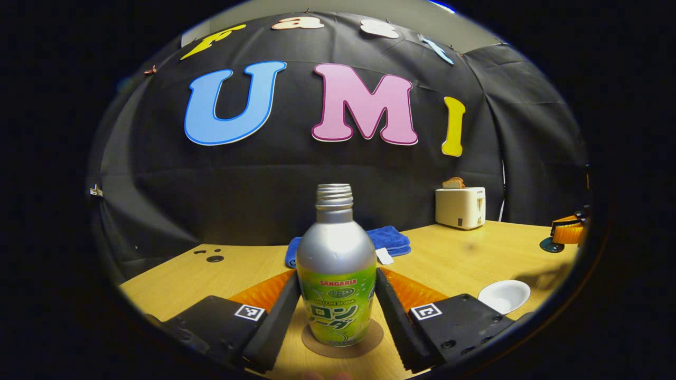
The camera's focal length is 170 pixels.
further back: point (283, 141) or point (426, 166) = point (426, 166)
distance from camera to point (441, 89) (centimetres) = 13.0
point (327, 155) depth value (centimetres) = 11.8
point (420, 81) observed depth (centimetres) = 12.2
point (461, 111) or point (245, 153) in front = point (245, 153)
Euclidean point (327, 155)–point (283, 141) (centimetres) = 3.3
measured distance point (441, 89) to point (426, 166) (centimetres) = 11.1
